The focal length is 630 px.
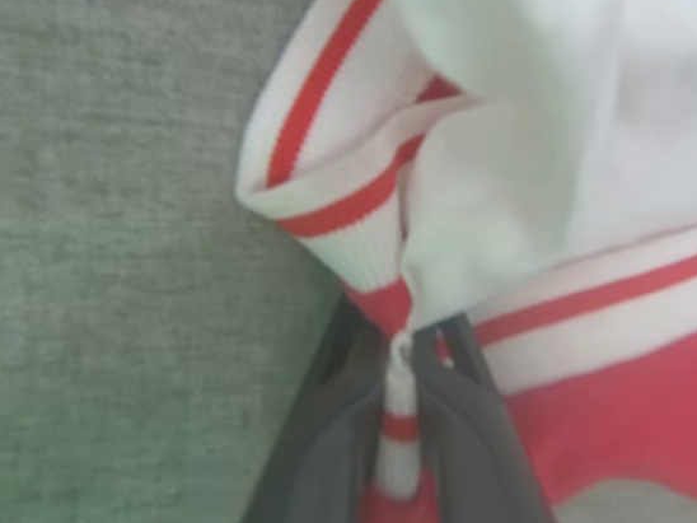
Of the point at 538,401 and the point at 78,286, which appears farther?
the point at 538,401

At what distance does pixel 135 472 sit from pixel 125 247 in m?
0.032

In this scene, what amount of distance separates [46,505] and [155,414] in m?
0.018

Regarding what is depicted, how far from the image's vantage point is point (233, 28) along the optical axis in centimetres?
8.8

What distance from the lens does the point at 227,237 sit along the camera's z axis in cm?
9.1

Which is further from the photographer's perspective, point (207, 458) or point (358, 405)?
point (207, 458)

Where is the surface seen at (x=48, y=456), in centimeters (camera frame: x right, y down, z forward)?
(-4.0, 2.6, 8.9)

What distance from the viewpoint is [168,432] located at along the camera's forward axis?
3.68 inches

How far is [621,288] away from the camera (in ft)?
0.335

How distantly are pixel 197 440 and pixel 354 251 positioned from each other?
0.119ft

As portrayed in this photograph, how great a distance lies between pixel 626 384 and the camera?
0.114 metres

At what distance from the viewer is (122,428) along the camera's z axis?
0.301ft

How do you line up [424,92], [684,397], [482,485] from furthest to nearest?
[684,397]
[424,92]
[482,485]

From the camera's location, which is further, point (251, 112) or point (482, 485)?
point (251, 112)

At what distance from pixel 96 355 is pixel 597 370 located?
80mm

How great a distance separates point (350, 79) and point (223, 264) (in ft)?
0.105

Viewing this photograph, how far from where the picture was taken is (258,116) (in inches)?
3.51

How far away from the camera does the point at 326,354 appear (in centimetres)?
8.4

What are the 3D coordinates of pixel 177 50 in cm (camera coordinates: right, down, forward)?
(-2.3, -2.9, 8.6)

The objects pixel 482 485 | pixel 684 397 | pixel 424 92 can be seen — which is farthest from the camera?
pixel 684 397

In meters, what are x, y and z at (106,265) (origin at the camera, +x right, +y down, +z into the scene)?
(-0.032, 0.000, 0.088)

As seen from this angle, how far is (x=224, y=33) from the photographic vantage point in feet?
0.287
